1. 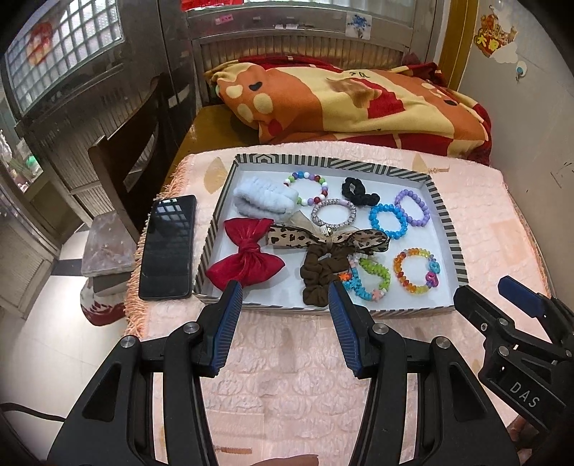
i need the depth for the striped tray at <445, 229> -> 26.4 cm
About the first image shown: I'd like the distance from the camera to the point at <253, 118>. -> 32.7 cm
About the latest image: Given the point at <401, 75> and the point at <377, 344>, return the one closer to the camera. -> The point at <377, 344>
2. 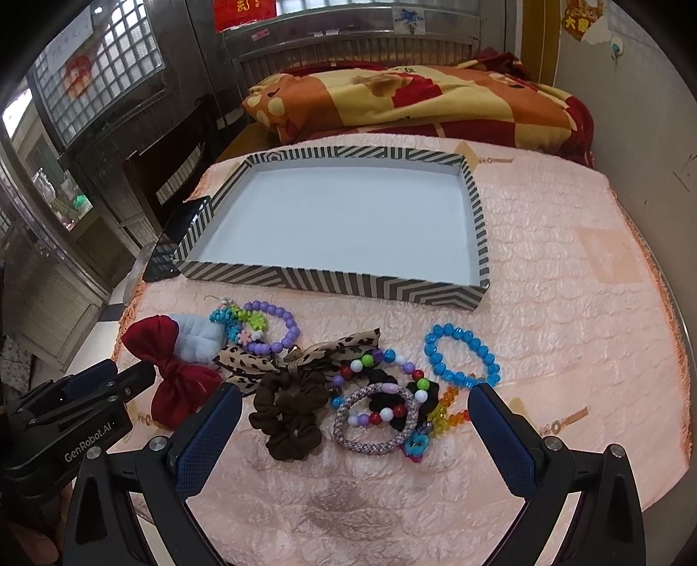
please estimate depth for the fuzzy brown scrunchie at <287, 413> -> 17.6 cm
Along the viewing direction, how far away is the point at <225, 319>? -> 22.4 cm
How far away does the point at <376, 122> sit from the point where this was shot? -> 35.4 cm
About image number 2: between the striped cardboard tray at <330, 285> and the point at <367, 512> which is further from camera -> The striped cardboard tray at <330, 285>
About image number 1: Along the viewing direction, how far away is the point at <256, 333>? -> 21.6 cm
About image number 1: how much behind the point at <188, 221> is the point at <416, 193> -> 4.3 cm
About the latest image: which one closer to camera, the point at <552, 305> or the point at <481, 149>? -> The point at <552, 305>
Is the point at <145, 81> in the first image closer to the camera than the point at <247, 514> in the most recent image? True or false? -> False
